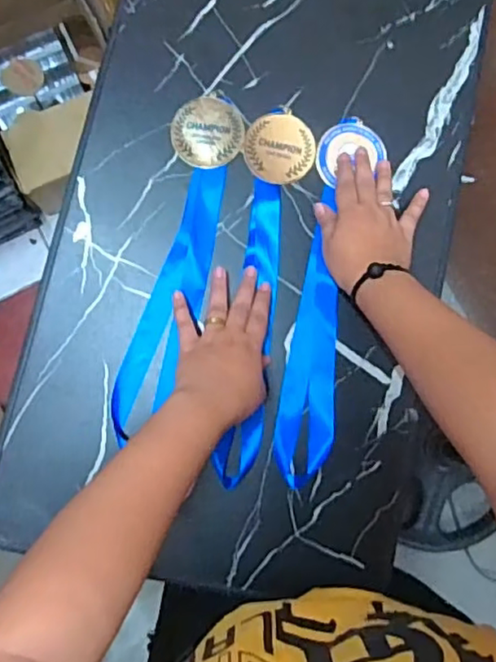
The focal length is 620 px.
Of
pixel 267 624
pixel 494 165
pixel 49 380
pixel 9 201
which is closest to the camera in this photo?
pixel 267 624

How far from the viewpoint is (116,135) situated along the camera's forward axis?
0.626 metres

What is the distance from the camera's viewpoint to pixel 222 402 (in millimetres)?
509

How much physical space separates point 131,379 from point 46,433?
9.5 centimetres

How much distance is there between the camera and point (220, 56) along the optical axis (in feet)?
2.088

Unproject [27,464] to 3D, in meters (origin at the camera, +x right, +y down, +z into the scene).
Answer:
(-0.209, 0.125, 0.607)

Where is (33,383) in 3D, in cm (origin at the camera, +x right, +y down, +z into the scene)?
(-20.6, 5.0, 61.0)

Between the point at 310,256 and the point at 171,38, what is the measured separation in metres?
0.276

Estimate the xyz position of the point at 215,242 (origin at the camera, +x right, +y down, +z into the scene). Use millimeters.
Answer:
(-33, -91, 624)

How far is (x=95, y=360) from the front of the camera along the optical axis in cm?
61.9

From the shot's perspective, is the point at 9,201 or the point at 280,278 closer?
the point at 280,278

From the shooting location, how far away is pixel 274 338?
24.57 inches

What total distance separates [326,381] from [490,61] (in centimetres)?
54.6

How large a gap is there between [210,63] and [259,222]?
181mm

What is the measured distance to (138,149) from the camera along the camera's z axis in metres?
0.626

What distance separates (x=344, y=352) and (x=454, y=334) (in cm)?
18.6

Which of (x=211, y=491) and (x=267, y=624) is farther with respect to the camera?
(x=211, y=491)

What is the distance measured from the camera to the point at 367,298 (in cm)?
54.6

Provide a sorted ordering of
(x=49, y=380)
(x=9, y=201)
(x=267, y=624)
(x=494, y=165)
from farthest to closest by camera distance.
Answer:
(x=9, y=201)
(x=494, y=165)
(x=49, y=380)
(x=267, y=624)

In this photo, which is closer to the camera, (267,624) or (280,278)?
(267,624)

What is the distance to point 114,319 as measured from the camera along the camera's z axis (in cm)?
62.0

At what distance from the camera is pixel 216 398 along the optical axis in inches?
19.99

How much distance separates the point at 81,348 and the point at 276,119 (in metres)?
0.308
